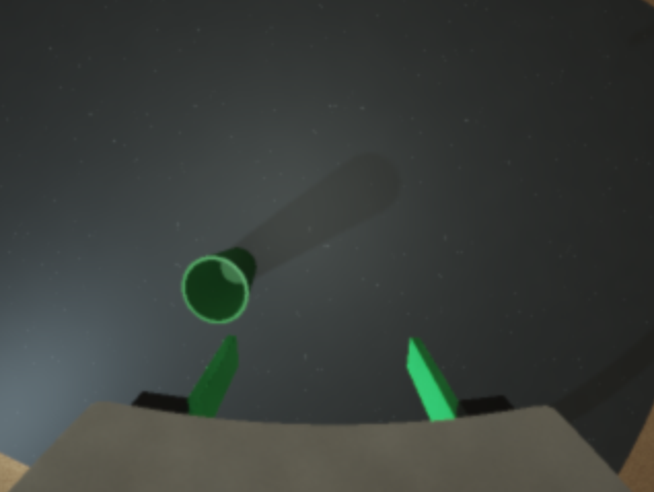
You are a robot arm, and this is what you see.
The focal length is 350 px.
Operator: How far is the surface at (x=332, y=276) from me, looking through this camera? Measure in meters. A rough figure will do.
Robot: 0.43 m
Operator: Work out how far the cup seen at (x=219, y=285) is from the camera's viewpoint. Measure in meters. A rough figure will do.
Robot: 0.40 m
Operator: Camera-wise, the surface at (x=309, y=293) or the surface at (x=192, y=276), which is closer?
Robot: the surface at (x=192, y=276)
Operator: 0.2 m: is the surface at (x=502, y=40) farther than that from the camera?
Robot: yes
